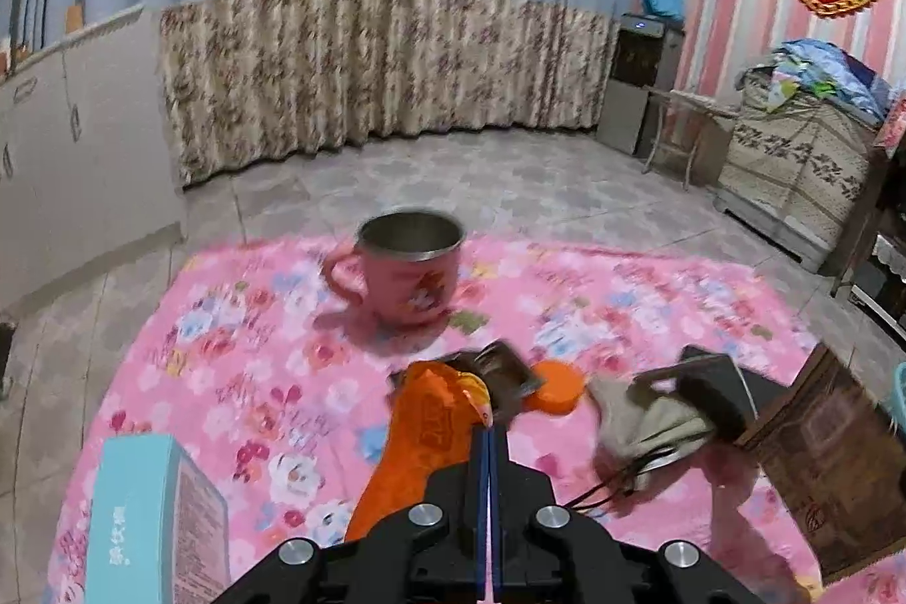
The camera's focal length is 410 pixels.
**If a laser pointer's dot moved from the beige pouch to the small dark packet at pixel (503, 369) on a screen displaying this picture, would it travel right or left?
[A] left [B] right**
[A]

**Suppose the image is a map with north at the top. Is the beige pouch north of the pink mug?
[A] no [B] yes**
[A]

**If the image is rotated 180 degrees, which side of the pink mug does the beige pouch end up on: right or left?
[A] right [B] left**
[B]

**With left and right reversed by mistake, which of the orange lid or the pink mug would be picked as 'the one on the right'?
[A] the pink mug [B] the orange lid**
[A]

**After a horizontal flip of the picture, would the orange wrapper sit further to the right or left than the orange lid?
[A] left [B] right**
[B]

